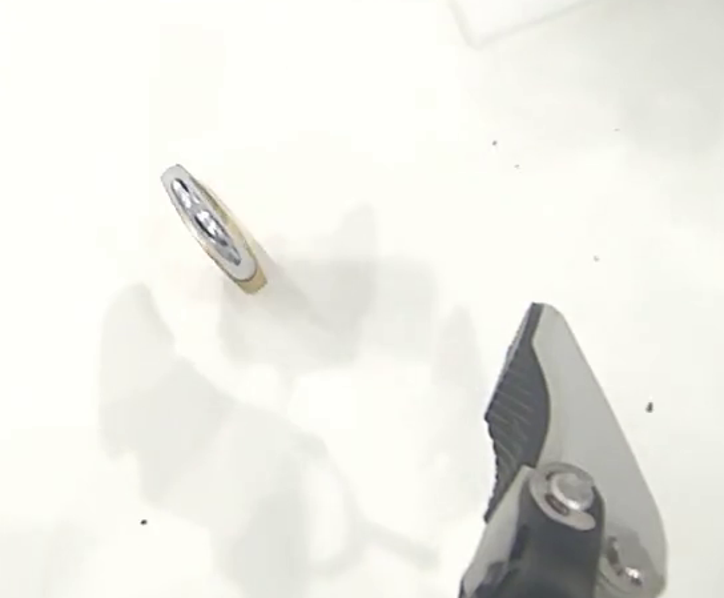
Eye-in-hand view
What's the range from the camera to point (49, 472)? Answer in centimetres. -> I'd estimate 21.4 centimetres.
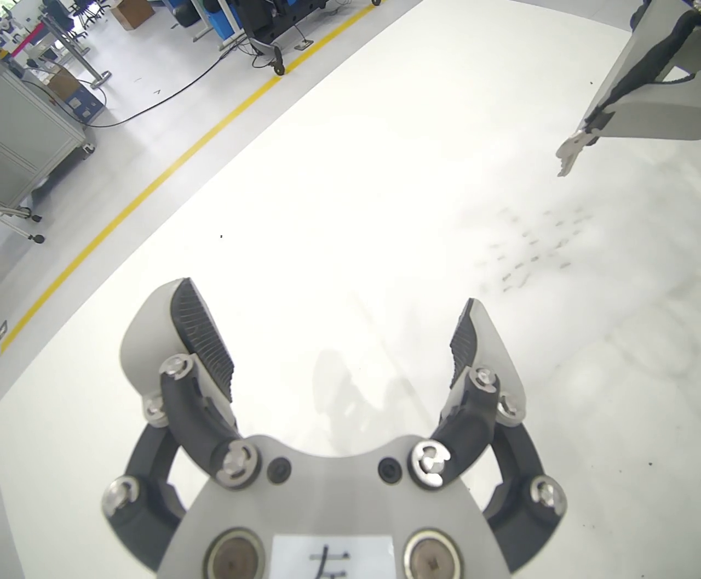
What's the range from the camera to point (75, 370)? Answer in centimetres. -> I'd estimate 29.3 centimetres.
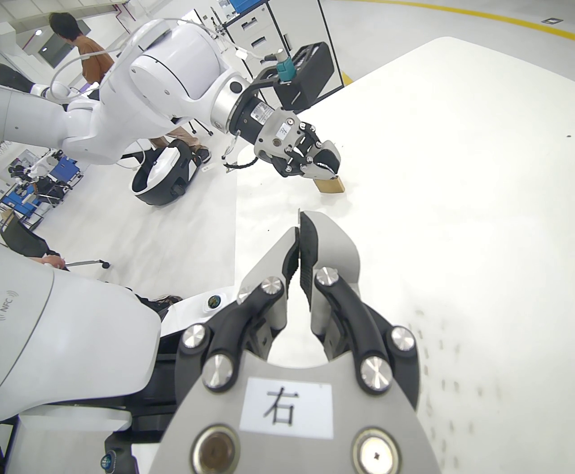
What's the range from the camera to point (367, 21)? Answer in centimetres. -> I'd estimate 278.9 centimetres.
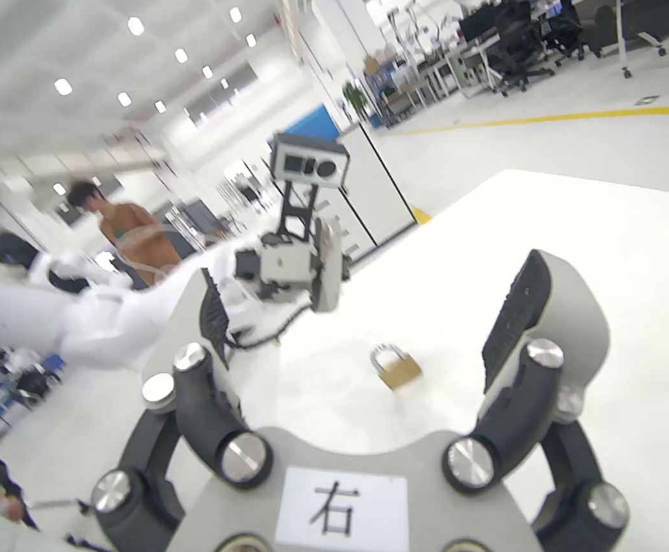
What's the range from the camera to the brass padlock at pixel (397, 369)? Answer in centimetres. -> I'd estimate 35.9 centimetres.
